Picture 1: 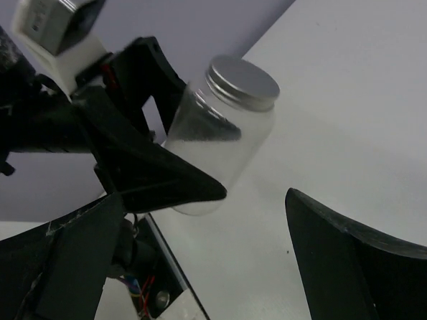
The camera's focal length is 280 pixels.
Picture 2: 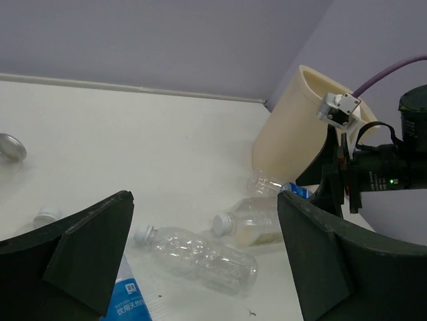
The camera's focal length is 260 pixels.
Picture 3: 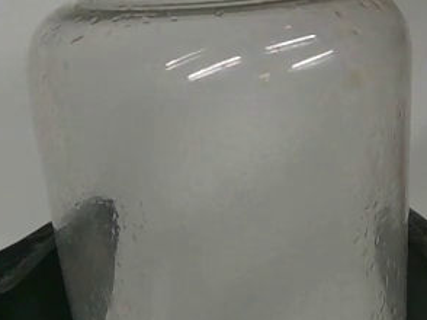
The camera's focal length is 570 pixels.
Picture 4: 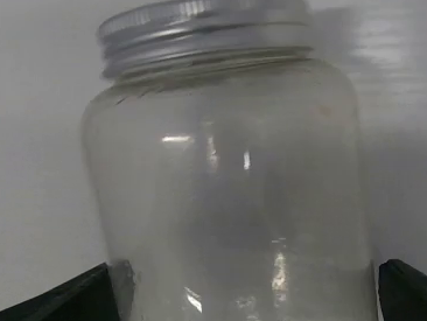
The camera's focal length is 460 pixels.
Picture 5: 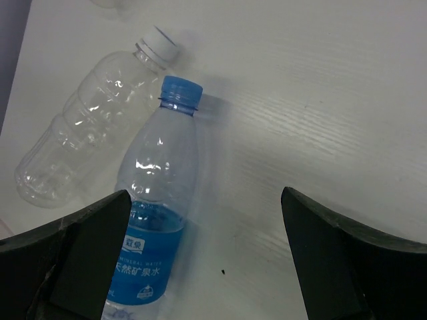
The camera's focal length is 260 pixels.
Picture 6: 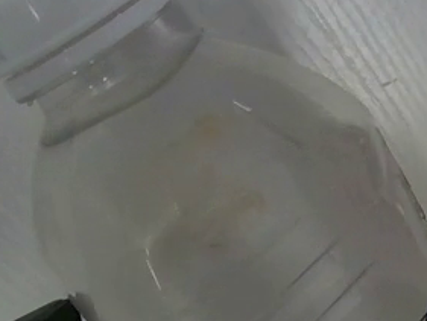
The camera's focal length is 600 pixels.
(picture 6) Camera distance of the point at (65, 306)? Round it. approximately 14 centimetres
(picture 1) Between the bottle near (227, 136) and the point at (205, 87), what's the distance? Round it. approximately 4 centimetres
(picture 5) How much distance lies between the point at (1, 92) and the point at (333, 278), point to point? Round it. approximately 55 centimetres
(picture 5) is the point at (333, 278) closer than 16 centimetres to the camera yes
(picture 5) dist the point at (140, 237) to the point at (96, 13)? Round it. approximately 28 centimetres
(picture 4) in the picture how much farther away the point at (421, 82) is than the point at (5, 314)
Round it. approximately 3 centimetres
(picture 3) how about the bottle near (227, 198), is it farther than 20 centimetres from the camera no
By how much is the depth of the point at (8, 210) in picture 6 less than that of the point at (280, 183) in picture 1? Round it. 27 centimetres
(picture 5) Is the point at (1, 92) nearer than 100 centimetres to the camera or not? yes
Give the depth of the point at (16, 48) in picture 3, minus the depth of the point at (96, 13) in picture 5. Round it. 9 centimetres
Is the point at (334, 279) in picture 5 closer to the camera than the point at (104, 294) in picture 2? yes
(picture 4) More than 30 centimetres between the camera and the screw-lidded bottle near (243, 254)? no
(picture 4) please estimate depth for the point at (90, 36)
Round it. approximately 18 centimetres
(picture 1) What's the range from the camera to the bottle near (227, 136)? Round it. approximately 19 centimetres
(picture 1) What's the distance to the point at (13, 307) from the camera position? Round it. approximately 7 centimetres
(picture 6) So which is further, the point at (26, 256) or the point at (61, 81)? the point at (26, 256)
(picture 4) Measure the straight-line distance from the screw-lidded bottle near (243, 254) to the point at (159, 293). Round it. approximately 3 centimetres
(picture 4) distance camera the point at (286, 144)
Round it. approximately 12 centimetres
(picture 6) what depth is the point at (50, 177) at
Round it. approximately 20 centimetres
